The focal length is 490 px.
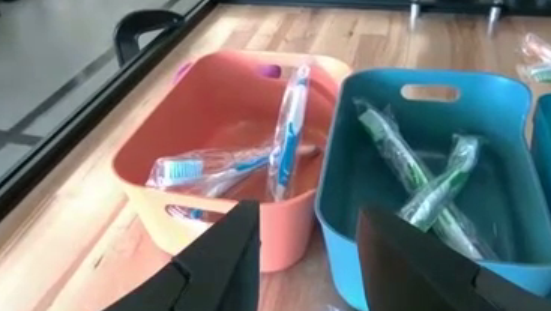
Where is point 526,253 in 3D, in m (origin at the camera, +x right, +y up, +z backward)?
(0.168, -0.065, -0.328)

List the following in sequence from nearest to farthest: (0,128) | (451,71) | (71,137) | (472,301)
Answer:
1. (472,301)
2. (451,71)
3. (71,137)
4. (0,128)

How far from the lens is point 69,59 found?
2.953 meters

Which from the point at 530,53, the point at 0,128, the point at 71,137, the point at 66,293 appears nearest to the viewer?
the point at 66,293

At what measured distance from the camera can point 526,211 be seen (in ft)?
1.125

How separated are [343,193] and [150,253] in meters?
0.154

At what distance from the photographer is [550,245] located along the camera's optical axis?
0.958ft

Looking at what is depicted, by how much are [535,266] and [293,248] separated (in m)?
0.147

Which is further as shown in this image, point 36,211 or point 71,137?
point 71,137

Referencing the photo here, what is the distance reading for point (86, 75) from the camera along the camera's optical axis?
276.4cm

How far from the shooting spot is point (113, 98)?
0.557 m

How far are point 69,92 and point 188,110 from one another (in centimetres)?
242.0

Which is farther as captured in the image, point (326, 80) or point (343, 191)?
point (326, 80)

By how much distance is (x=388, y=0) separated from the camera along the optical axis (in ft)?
2.427

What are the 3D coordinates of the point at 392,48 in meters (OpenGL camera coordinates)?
(0.151, 0.138, -0.630)

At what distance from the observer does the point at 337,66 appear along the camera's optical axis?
1.426 feet

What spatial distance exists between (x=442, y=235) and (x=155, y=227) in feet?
0.660

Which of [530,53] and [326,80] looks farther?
[530,53]

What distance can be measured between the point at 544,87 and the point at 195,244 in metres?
0.548

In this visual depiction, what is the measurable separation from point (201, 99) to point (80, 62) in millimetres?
2755

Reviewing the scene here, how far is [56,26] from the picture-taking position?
3416 millimetres

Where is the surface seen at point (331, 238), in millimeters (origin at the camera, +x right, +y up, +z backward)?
(31, -47, -279)

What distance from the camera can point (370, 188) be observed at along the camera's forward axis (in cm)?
40.8
